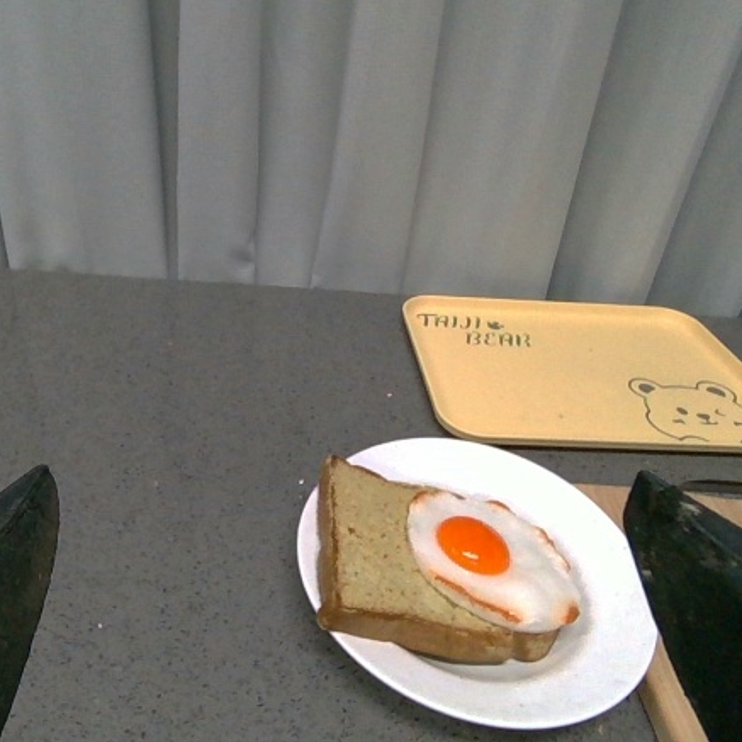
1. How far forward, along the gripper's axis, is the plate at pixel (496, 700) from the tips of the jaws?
12.5 centimeters
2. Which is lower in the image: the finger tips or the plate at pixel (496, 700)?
The plate at pixel (496, 700)
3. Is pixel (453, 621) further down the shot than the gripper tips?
Yes
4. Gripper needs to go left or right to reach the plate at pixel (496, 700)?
Right
